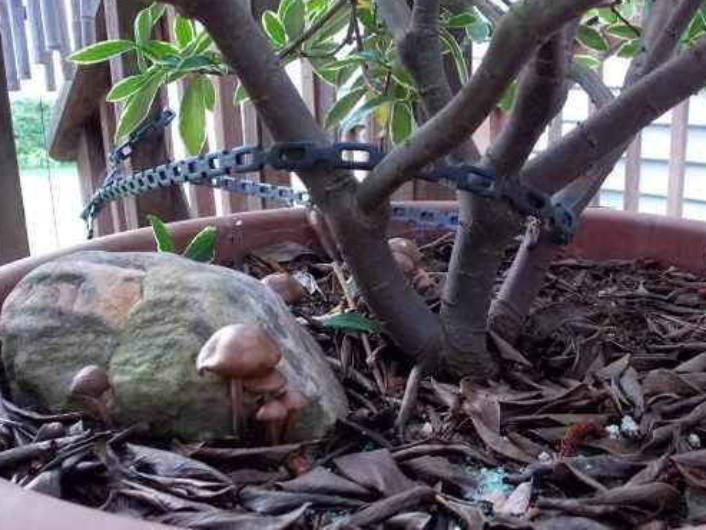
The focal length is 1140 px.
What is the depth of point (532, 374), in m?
0.695
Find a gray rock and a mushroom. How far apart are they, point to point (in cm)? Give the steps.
Gray rock: pixel (153, 341), depth ≈ 59.8 cm
Mushroom: pixel (238, 361), depth ≈ 54.7 cm
Difference across the image ≈ 5.3 cm
Depth difference = 59.8 - 54.7 = 5.1 cm
Straight-line distance = √(difference across the image² + depth difference²) = √(5.3² + 5.1²) = 7.4 cm
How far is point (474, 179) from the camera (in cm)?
62.3
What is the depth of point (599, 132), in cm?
63.7
